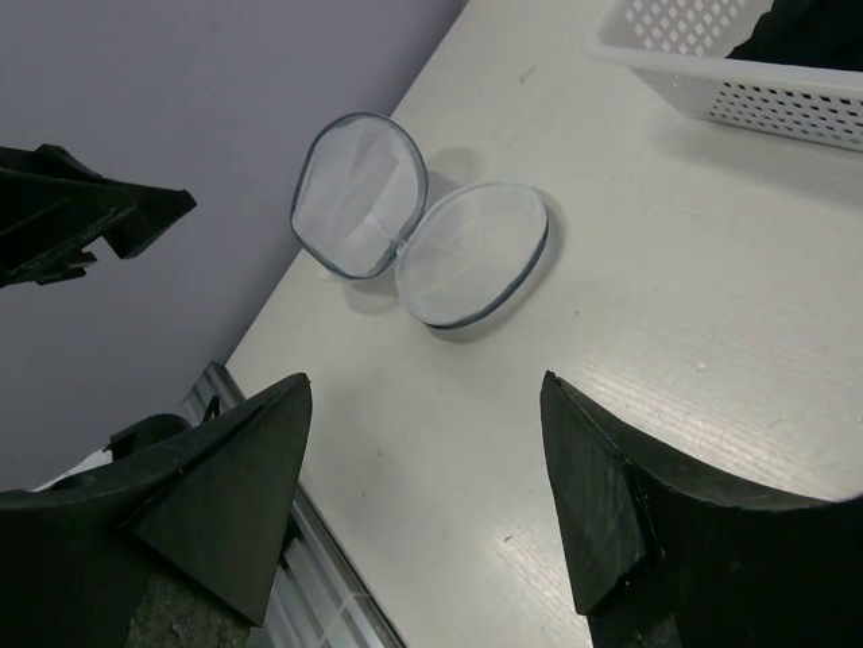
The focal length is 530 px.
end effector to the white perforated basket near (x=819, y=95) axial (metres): 0.180
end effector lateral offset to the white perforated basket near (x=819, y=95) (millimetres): right 196
